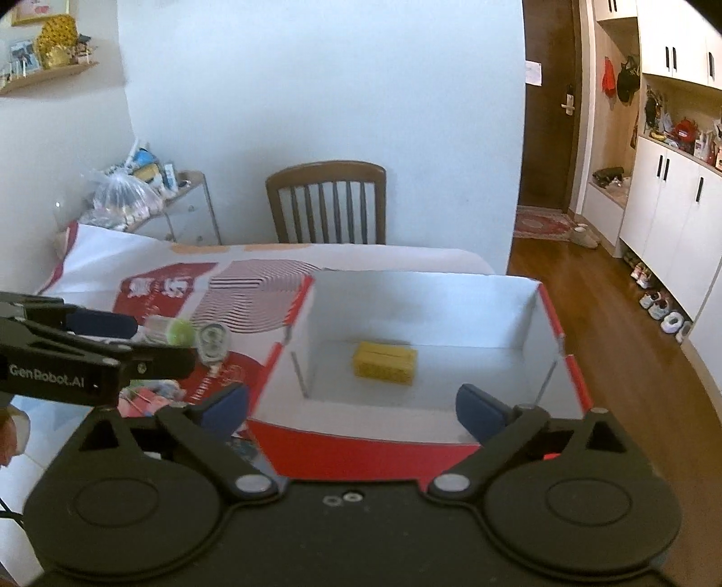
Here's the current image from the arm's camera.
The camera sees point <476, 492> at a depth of 0.05 m.
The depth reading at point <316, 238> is 1.36 m.
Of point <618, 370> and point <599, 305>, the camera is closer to point <618, 370>.
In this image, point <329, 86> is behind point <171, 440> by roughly 0.94 m.
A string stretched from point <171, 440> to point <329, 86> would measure 1.25 m.
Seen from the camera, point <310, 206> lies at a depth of 1.27 m.
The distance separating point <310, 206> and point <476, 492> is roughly 1.31 m.
